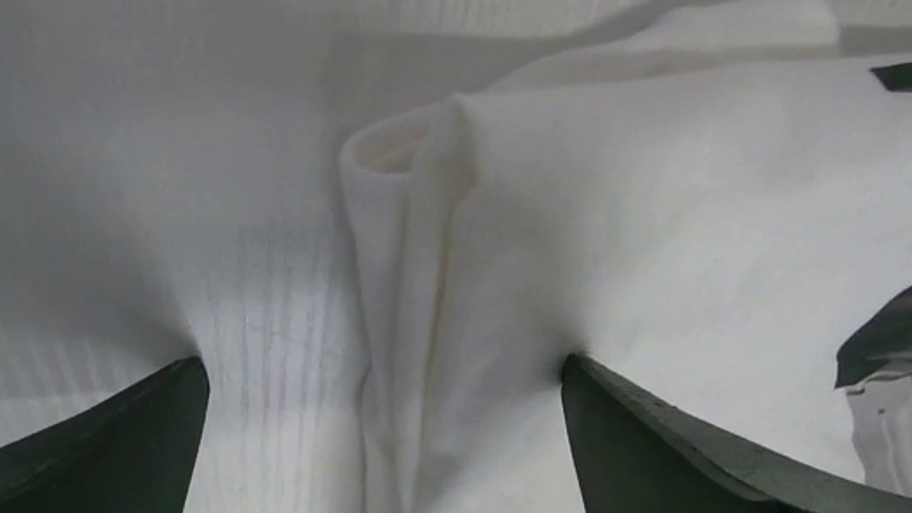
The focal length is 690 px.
**How far are you from the cloth at 687,201? Measure from the fingertips.**
Around 2.8 inches to the cloth at 687,201.

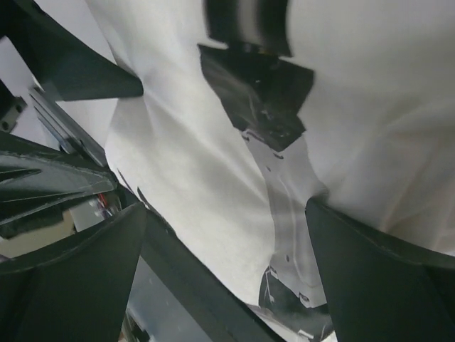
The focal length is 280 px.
**How far are you from the cloth at 377,115? Measure from the fingertips.**
Around 3.3 inches to the cloth at 377,115.

